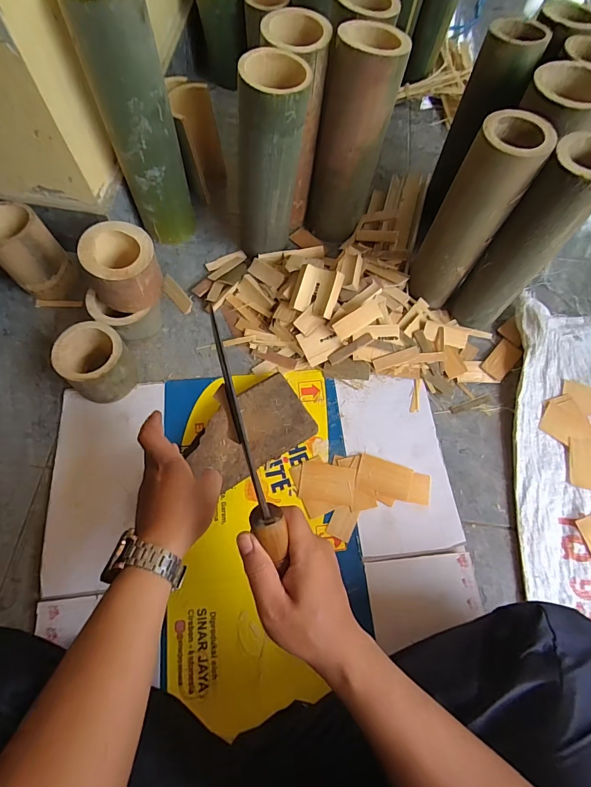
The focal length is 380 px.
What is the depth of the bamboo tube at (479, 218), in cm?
53.1
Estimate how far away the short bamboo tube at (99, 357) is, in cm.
54.5
